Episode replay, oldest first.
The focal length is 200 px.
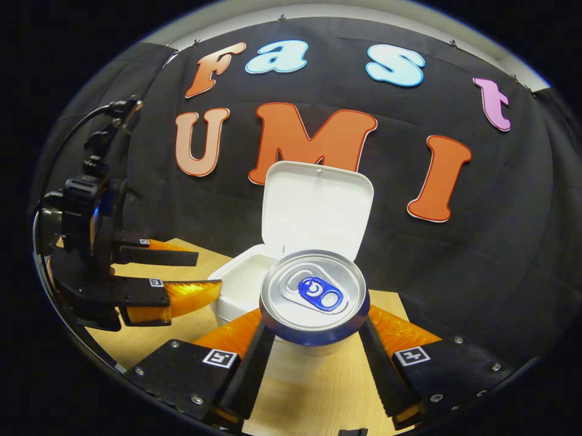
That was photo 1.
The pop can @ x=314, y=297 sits 98mm from the camera.
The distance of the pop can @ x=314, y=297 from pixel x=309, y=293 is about 4mm.
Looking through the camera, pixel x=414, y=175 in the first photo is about 450mm away.
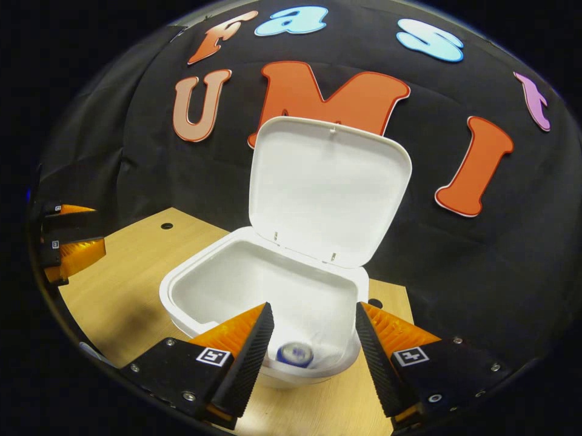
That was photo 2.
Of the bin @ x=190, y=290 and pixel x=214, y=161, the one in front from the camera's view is the bin @ x=190, y=290.
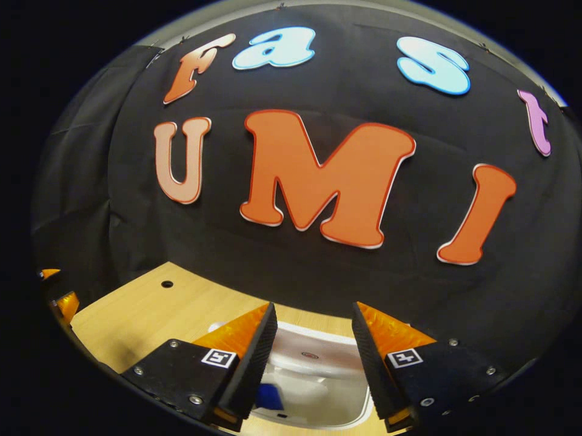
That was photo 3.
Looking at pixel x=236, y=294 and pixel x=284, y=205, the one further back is pixel x=236, y=294.
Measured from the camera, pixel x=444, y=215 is 318mm away.
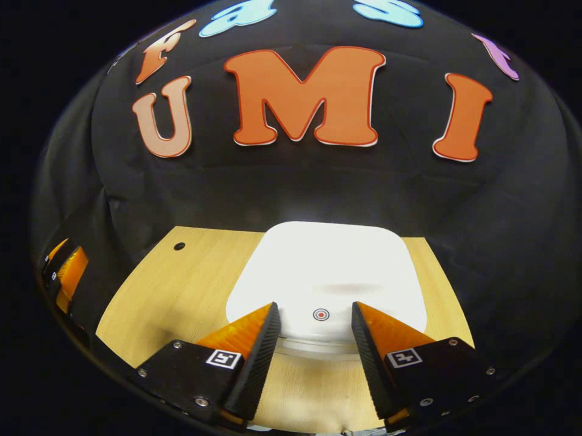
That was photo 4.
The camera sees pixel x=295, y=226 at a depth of 294mm.
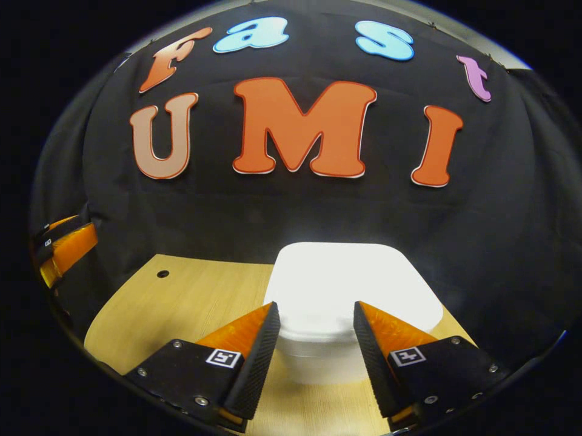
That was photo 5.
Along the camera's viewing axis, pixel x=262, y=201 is 549mm out.
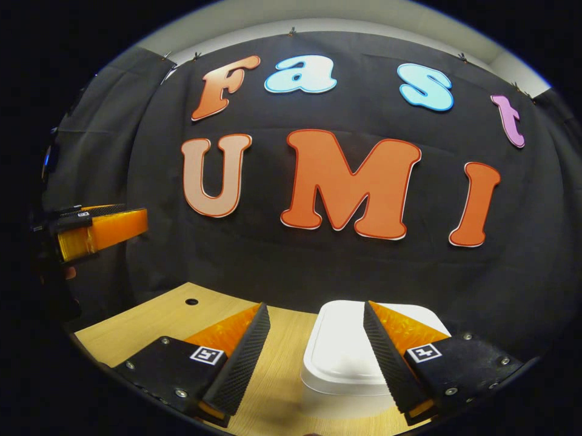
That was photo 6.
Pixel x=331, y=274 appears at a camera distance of 550mm.
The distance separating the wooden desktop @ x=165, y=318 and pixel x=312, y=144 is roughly 766mm.
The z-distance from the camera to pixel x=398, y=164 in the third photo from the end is 415mm.
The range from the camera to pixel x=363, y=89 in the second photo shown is 301mm.
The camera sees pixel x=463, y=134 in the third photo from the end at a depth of 290mm.
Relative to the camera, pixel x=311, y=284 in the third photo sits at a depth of 514mm.
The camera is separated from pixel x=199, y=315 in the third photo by 519mm.
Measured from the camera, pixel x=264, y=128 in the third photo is 369mm away.
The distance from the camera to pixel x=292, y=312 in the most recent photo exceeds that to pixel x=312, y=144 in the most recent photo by 167mm.
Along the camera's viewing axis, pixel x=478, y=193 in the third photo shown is 265mm out.
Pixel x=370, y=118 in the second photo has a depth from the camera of 334mm.
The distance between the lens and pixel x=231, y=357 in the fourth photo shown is 66mm.
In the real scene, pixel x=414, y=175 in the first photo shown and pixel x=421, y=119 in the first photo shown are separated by 192mm, point to point.
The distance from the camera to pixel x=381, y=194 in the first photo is 503mm.
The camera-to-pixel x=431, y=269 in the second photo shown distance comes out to 473mm.
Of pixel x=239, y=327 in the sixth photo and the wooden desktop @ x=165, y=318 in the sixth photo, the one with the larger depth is the wooden desktop @ x=165, y=318 in the sixth photo.
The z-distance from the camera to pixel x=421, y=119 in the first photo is 374mm.
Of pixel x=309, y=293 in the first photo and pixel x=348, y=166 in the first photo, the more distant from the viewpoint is pixel x=348, y=166 in the first photo.
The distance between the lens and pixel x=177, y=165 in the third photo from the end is 548mm.
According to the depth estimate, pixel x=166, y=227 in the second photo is 681mm from the camera.
